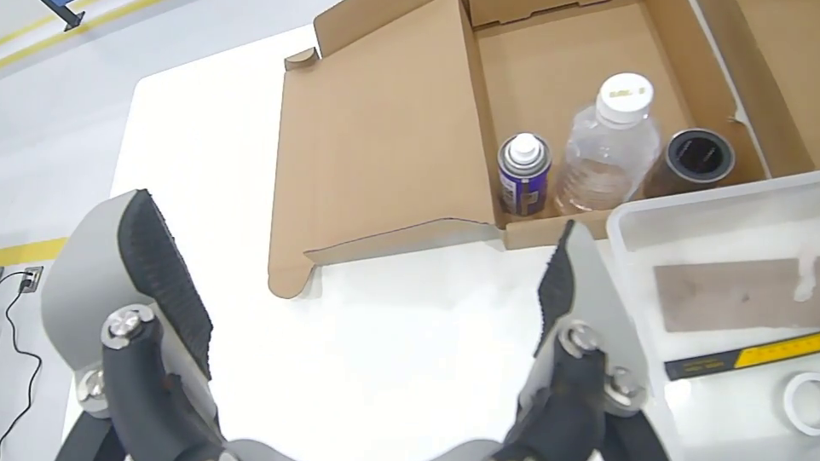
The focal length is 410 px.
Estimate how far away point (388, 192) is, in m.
0.440
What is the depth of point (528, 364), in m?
0.372
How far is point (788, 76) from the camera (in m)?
0.390
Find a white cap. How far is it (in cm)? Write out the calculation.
Location: (626, 96)
Endpoints: (597, 98), (652, 98)
Span in pixels = 652 - 597 = 55 px
True span ≈ 3.1 cm
Depth = focal length · true span / span in pixels = 410 · 3.1 / 55 = 23.1 cm
